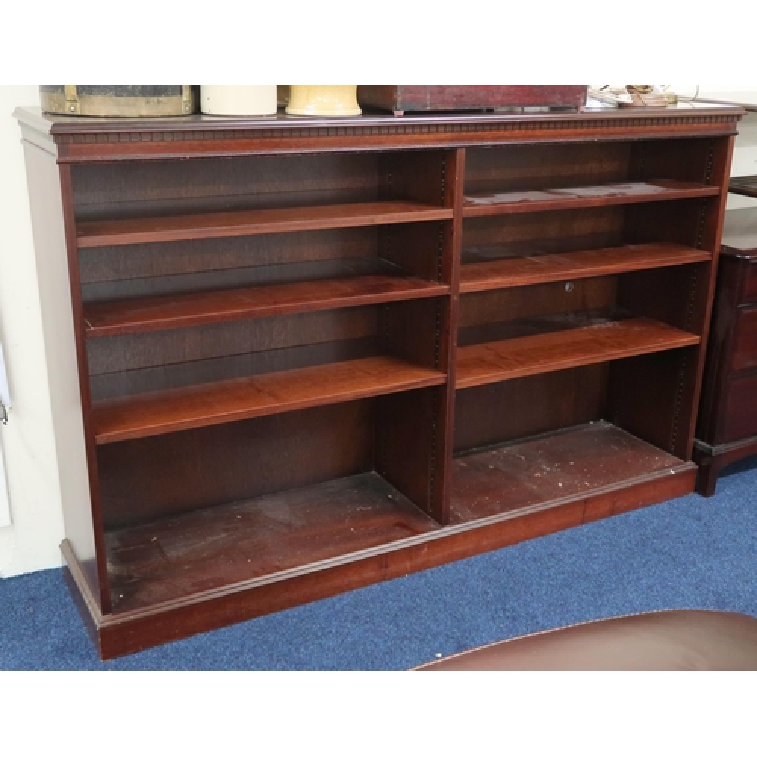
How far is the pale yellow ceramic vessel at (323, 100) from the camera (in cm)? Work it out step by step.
Edges: (285, 109), (360, 109)
Real size ≈ 14.7 cm
Size in pixels = 360 − 285 = 75 px
Focal length ≈ 860 px
Depth = focal length × real size ÷ size in pixels = 860 × 14.7 ÷ 75 = 168.6 cm
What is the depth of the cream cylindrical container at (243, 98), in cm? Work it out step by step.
Edges: (200, 100), (277, 100)
Real size ≈ 14.3 cm
Size in pixels = 277 − 200 = 77 px
Depth = focal length × real size ÷ size in pixels = 860 × 14.3 ÷ 77 = 159.7 cm
